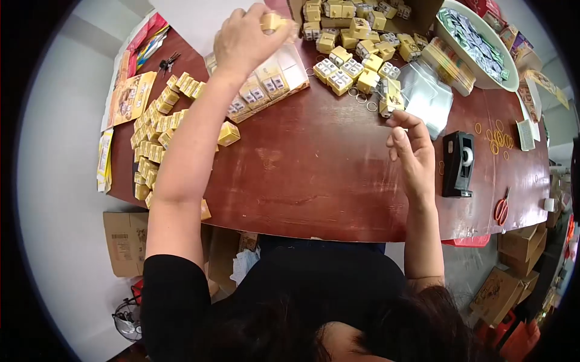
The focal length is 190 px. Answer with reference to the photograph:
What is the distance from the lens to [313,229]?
15.67 inches

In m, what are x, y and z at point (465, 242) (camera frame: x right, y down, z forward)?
(0.657, 0.252, 0.500)

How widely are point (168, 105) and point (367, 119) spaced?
1.913 feet

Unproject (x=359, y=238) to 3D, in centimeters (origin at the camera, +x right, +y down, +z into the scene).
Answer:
(12.5, 12.9, 38.4)

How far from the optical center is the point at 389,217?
1.215 feet

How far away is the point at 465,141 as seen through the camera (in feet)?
0.94

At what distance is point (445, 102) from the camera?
1.004 feet

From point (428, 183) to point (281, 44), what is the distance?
0.996ft

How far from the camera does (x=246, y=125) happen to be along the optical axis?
0.43m

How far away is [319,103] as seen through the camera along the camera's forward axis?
40.3 cm

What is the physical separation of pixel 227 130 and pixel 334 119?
0.789 ft

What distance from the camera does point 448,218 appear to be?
1.177ft

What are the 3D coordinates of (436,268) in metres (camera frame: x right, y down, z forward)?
(0.266, 0.176, 0.267)

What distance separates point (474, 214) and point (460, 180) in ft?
0.51

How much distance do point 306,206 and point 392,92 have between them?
1.032ft

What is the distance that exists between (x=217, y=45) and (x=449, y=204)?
0.58m

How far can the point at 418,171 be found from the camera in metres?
0.22

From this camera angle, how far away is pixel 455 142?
0.30 m
